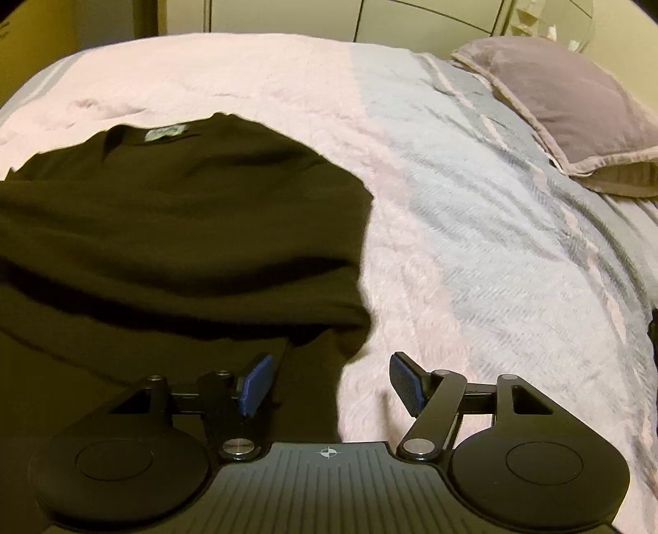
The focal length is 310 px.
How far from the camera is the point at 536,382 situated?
8.06 inches

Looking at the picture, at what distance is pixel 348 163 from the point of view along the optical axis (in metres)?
0.313

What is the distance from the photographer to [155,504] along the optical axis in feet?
0.113

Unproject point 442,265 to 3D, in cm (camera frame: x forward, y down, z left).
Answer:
(25.9, -1.3, -9.8)

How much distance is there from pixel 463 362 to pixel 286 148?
0.250m

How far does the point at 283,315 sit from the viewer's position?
15.9cm

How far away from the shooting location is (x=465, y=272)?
0.260 m

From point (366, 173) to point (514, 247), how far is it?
182 mm

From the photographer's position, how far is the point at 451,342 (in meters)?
0.219

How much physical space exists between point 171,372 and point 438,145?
0.404 m

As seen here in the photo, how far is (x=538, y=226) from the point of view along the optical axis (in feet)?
1.054

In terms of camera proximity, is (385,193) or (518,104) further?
(518,104)

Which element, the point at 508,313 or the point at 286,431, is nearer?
the point at 286,431

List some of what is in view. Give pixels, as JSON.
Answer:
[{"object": "mauve pillow", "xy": [576, 107]}, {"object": "sweater", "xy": [164, 226]}]

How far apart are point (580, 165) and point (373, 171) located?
1.579ft

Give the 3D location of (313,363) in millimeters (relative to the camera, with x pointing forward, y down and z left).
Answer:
(155, 44, 10)

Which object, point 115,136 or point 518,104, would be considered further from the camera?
point 518,104

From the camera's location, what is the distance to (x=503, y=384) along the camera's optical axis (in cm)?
8.1
